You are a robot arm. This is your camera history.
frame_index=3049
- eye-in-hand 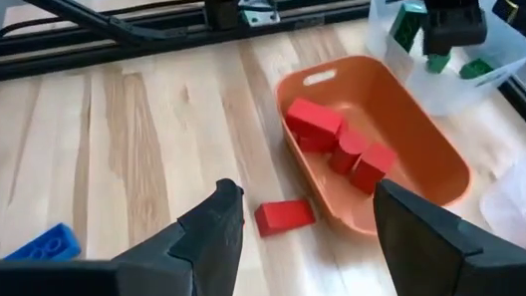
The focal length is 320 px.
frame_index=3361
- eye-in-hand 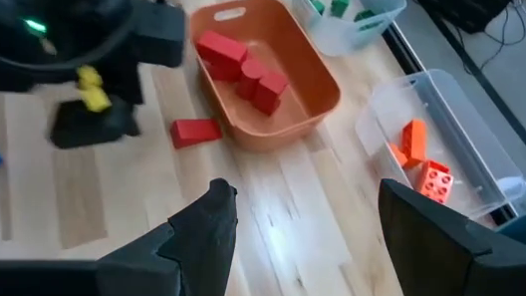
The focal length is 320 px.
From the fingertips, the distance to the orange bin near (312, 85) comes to 36.3 centimetres.
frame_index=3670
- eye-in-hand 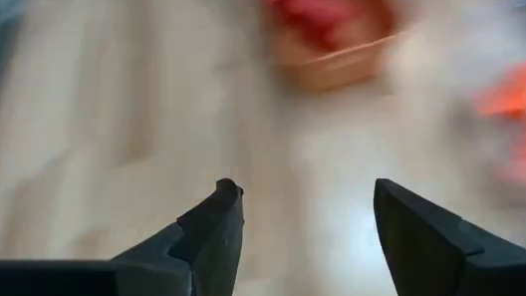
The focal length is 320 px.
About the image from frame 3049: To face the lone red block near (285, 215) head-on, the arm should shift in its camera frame down.
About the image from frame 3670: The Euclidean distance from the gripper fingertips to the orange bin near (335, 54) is 23.9 centimetres.
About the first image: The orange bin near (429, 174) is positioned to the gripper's right.
